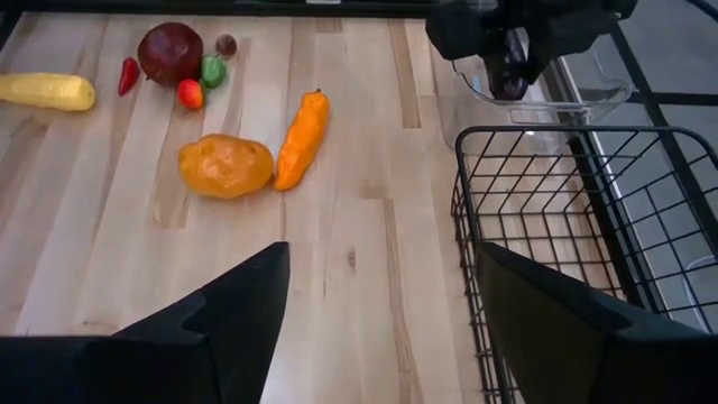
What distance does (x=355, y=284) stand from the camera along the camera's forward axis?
14.14 inches

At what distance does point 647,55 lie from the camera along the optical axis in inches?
68.31

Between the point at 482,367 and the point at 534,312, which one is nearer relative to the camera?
the point at 534,312

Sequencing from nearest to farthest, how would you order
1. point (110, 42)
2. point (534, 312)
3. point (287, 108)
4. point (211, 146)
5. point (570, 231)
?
point (534, 312) < point (211, 146) < point (570, 231) < point (287, 108) < point (110, 42)

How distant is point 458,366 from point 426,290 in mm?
73

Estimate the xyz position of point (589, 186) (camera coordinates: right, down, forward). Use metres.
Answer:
(0.271, -0.014, 0.419)

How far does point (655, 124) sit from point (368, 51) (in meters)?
1.634

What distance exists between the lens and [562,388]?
72 mm

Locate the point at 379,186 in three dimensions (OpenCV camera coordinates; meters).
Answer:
(0.027, -0.014, 0.410)

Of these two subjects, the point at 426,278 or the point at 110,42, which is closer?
the point at 426,278

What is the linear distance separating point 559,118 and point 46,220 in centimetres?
60.5

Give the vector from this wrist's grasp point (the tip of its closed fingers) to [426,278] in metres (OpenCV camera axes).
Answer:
(0.061, 0.062, 0.256)

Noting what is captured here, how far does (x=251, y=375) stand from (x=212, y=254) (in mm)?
314

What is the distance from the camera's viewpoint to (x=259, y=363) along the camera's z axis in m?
0.081

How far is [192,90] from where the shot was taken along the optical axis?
1.385 feet

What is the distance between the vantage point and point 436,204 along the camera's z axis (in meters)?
0.404

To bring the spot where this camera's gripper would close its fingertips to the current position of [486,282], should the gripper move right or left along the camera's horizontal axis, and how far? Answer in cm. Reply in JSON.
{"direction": "right", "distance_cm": 2.7}

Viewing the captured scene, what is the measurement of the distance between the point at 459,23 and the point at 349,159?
18.0 centimetres

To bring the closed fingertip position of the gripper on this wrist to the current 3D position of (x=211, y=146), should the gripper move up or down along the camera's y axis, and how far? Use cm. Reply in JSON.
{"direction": "up", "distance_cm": 7.0}

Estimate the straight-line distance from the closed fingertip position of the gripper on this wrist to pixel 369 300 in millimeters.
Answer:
256

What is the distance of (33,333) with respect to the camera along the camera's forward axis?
1.056 feet

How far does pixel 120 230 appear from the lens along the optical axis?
37.0cm

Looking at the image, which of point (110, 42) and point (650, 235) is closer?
point (650, 235)

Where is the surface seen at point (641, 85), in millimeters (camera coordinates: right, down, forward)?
(1302, -517, 1638)

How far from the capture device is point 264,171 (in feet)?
1.221

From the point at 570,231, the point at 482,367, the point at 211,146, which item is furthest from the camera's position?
the point at 570,231

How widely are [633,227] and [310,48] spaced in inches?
17.54
